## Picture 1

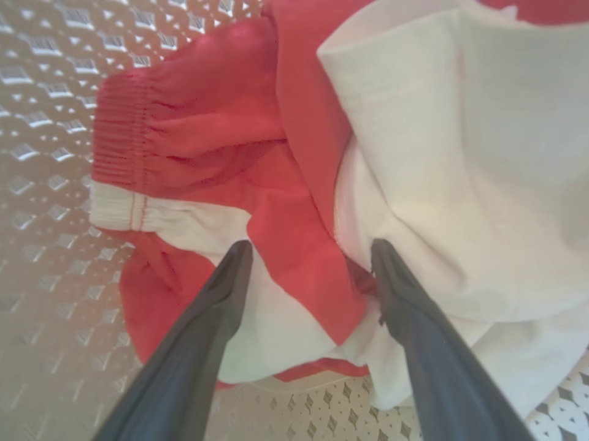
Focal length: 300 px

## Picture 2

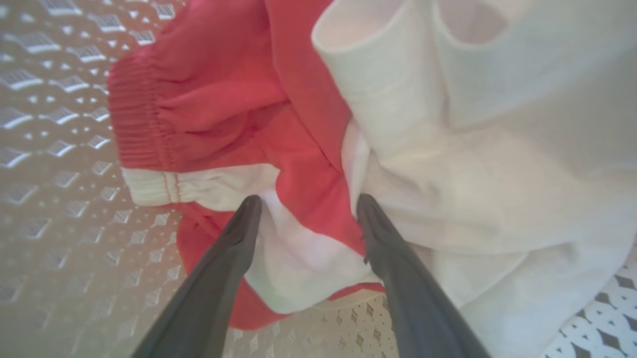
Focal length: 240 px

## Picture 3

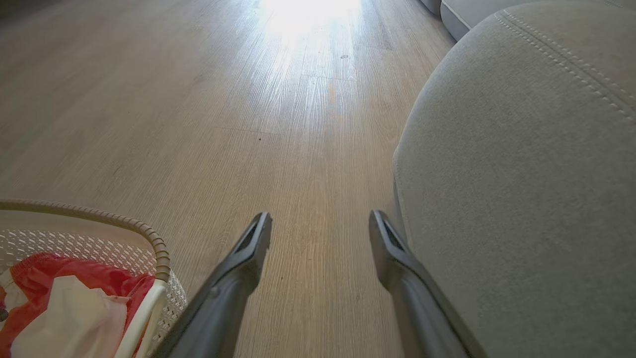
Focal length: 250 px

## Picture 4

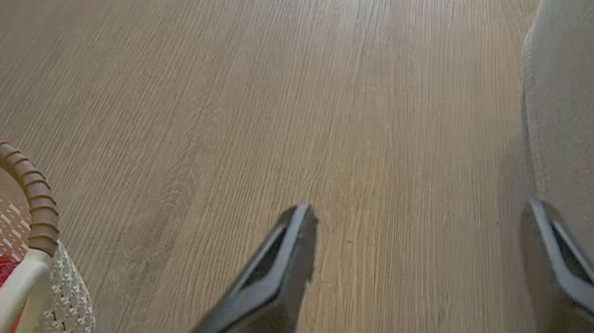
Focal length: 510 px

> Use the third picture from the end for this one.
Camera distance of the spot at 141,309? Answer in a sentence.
The distance from the camera to the spot at 141,309 is 12.0 centimetres.
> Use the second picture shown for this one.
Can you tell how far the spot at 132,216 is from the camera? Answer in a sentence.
The distance from the camera to the spot at 132,216 is 12.6 centimetres.
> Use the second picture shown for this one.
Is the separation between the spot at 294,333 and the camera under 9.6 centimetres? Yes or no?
No.
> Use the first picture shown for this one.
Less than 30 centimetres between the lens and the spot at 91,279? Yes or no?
Yes.
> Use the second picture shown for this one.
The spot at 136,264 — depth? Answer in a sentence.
Seen from the camera, the spot at 136,264 lies at a depth of 12.5 centimetres.
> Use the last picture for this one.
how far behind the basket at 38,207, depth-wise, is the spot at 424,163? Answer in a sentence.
From the viewpoint, the spot at 424,163 is farther than the basket at 38,207 by approximately 18.3 centimetres.
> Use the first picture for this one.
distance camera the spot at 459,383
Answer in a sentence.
The spot at 459,383 lies at roughly 5.8 centimetres from the camera.
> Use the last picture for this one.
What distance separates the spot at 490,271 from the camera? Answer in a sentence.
The camera's distance to the spot at 490,271 comes out to 40.0 centimetres.
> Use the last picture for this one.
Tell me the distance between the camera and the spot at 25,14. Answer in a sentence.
From the lens, the spot at 25,14 is about 56.8 centimetres away.
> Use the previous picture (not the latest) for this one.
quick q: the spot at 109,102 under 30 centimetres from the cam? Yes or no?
No.
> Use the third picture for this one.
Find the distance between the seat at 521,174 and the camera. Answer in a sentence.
The distance between the lens and the seat at 521,174 is 16.9 centimetres.
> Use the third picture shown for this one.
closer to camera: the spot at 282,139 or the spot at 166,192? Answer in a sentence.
From the camera's viewpoint, the closer of the spot at 282,139 and the spot at 166,192 is the spot at 166,192.
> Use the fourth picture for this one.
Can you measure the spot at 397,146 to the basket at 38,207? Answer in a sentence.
From the spot at 397,146 to the basket at 38,207 it is 28.9 centimetres.
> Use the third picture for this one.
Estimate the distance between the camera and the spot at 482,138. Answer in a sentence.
From where the picture was taken, the spot at 482,138 is about 20.8 centimetres away.
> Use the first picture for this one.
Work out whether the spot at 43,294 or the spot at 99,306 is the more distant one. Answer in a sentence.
Depth comparison of the spot at 43,294 and the spot at 99,306: the farther is the spot at 99,306.
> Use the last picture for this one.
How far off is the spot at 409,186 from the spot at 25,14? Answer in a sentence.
The estimated distance from the spot at 409,186 to the spot at 25,14 is 41.9 centimetres.
